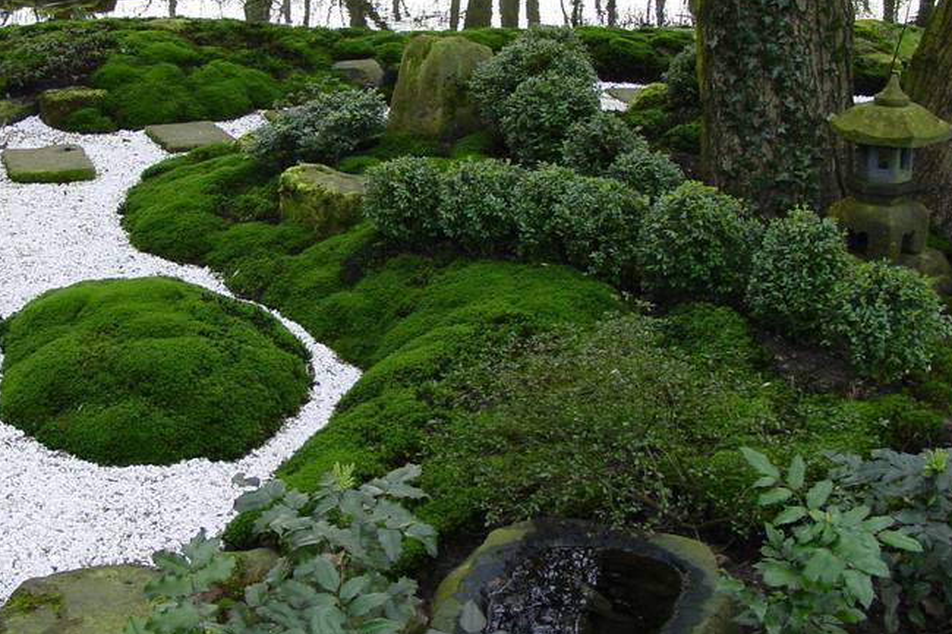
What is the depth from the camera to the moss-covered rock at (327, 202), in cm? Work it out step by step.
Opposite edges: (278, 194), (366, 194)
Real size parallel to the image plane ≈ 35.5 cm
Size in the image = 366 - 278 = 88 px
Focal length ≈ 1200 px
Depth = focal length · real size / size in the image = 1200 · 35.5 / 88 = 484.1 cm
